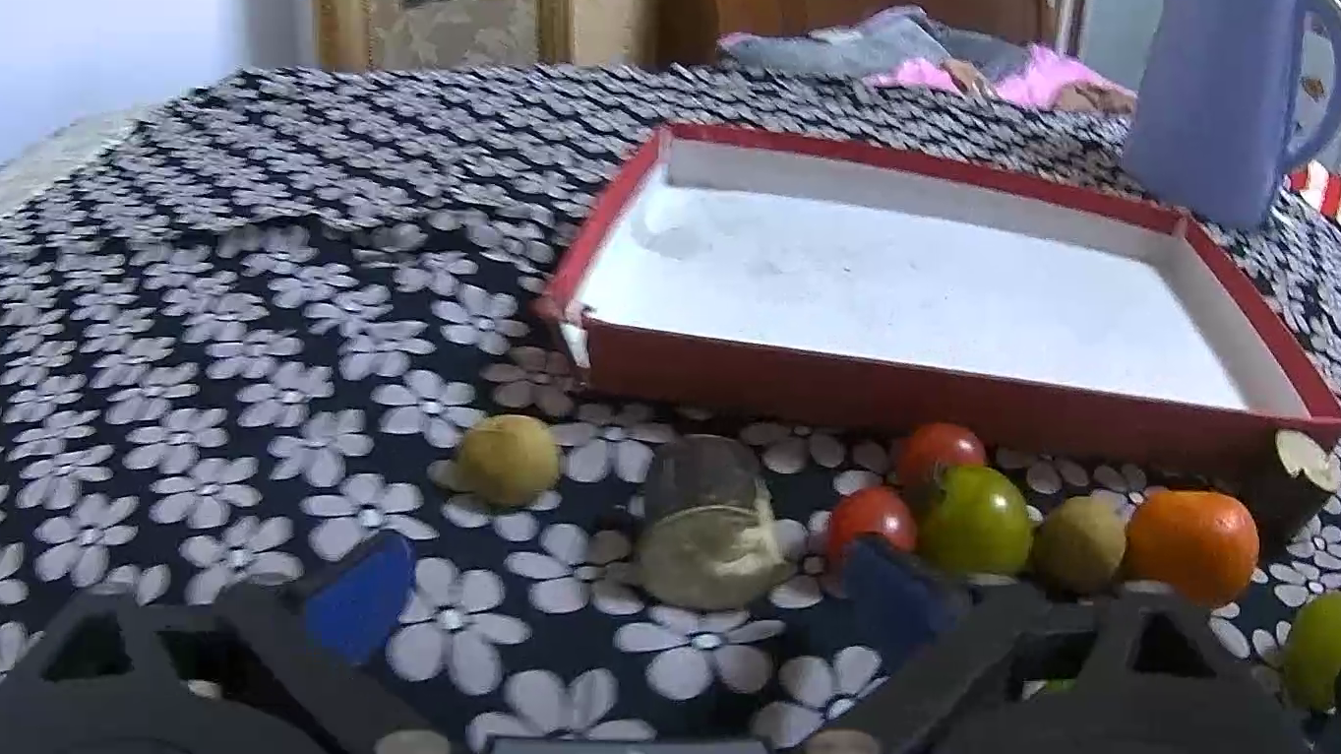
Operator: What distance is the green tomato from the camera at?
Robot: Depth: 16.7 centimeters.
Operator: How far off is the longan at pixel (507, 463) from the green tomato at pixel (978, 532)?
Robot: Somewhere around 12.7 centimeters.
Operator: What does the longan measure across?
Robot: 2.9 centimeters, roughly.
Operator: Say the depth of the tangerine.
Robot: Looks like 14.9 centimeters.
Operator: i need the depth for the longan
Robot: About 19.9 centimeters.
